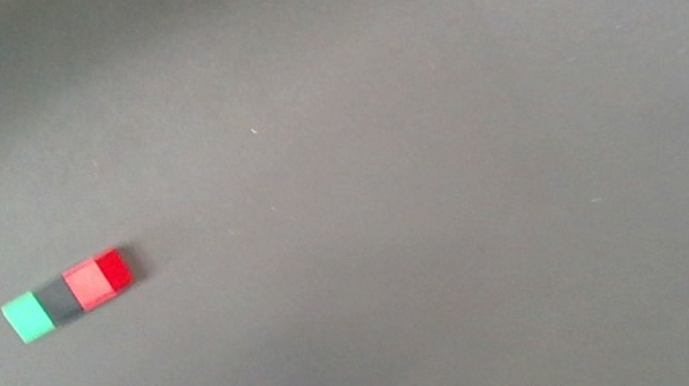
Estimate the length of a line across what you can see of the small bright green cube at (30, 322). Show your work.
Actual size ≈ 4.0 cm
Edge pixels: (15, 300), (40, 335)
Apparent size = √((40 - 15)² + (335 - 300)²) = 43 px
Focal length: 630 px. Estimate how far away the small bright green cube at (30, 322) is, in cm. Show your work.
Depth = focal length · actual size / apparent size = 630 · 4.0 / 43 = 58.6 cm
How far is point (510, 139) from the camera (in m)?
0.51
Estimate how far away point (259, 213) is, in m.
0.55
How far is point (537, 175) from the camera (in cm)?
51.9
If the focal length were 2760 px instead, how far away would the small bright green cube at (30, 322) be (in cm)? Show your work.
Depth = focal length · actual size / apparent size = 2760 · 4.0 / 43 = 256.7 cm
